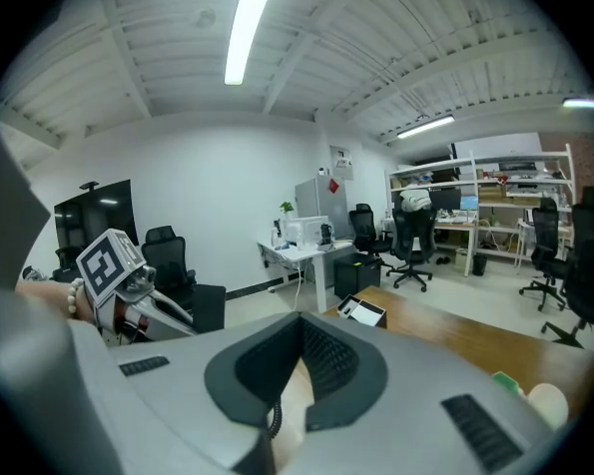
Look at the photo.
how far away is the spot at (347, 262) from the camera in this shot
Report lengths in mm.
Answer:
1446 millimeters
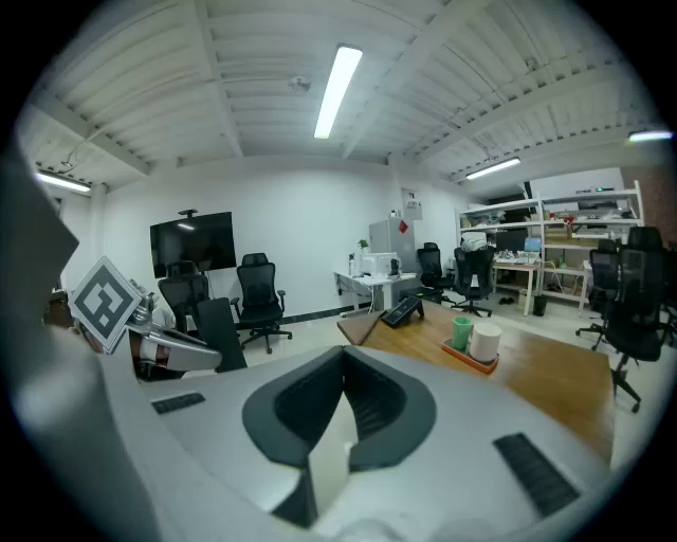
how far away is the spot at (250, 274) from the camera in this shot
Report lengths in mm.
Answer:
1834 millimeters
